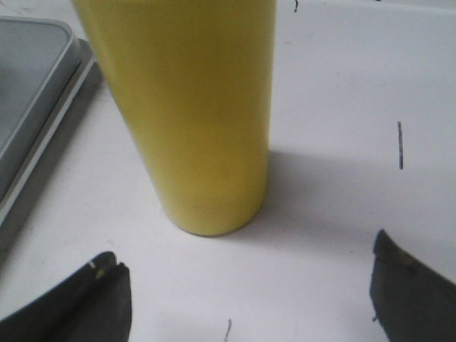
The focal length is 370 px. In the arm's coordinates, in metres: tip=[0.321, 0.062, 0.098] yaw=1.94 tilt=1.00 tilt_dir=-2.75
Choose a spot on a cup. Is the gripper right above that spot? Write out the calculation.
Cup: pixel (186, 64)
Going straight down, the gripper lands at: (255, 336)
Gap right in the picture ~ -0.016 m
Gap up in the picture ~ 0.046 m
Picture right, in the arm's axes = (cos(yaw), sin(yaw)) = (cos(1.94), sin(1.94)) = (-0.361, 0.933)
Picture up, in the arm's axes = (-sin(yaw), cos(yaw)) = (-0.933, -0.361)
Move = gap right * picture right + gap up * picture up = -0.016 * (-0.361, 0.933) + 0.046 * (-0.933, -0.361) = (-0.037, -0.032) m
New position = tip + move = (0.321, 0.062) + (-0.037, -0.032) = (0.284, 0.030) m
Distance to move = sqrt((-0.037)**2 + (-0.032)**2) = 0.049 m
Lined up (within 0.02 m)? 0.049 >= 0.02, so no
